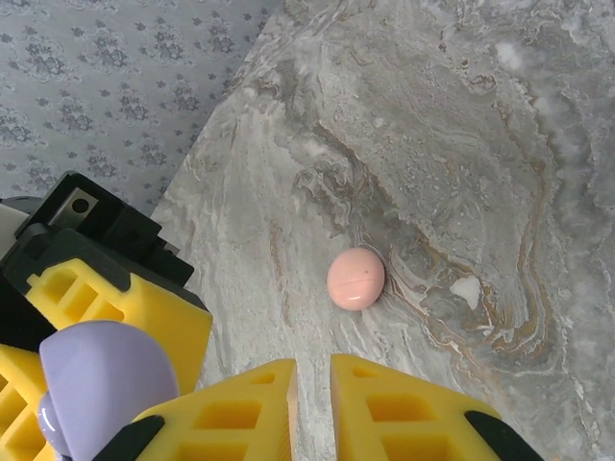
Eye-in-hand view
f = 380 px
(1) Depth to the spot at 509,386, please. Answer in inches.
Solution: Roughly 8.3 inches from the viewpoint.
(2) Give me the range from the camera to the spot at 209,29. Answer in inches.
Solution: I'd estimate 24.2 inches.
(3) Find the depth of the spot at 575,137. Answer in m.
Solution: Roughly 0.229 metres from the viewpoint.
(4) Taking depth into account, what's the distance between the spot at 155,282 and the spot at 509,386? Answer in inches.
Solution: It comes to 7.8 inches.
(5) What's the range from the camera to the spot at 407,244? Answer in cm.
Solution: Around 28.6 centimetres.
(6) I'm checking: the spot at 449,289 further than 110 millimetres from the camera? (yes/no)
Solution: yes
